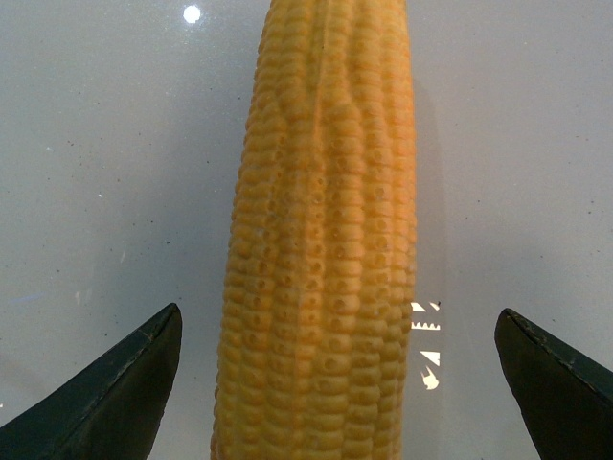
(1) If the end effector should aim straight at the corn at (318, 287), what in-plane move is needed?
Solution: Left by 5 mm, up by 20 mm.
